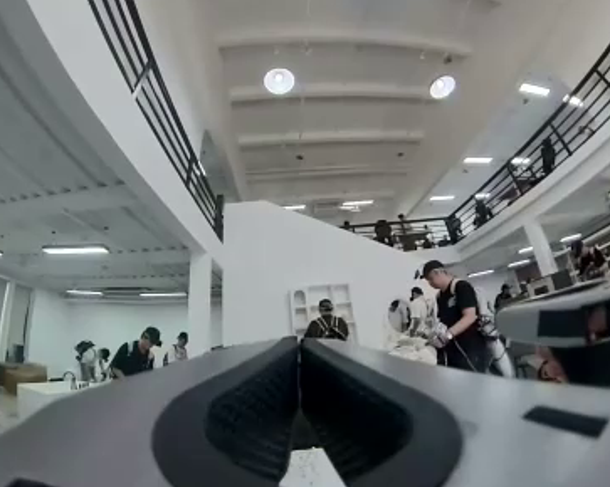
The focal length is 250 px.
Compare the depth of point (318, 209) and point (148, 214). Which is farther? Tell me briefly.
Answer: The more distant is point (318, 209).
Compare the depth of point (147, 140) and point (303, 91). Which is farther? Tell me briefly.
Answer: The more distant is point (303, 91).
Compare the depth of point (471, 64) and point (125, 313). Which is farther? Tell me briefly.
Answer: The more distant is point (125, 313).
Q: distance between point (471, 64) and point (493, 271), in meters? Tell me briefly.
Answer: Straight line: 7.3m.
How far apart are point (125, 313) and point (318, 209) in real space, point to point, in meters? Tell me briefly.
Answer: Around 7.6m, point to point.
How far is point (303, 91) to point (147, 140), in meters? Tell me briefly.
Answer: I get 4.7m.
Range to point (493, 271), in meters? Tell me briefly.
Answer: Estimated at 8.6m.
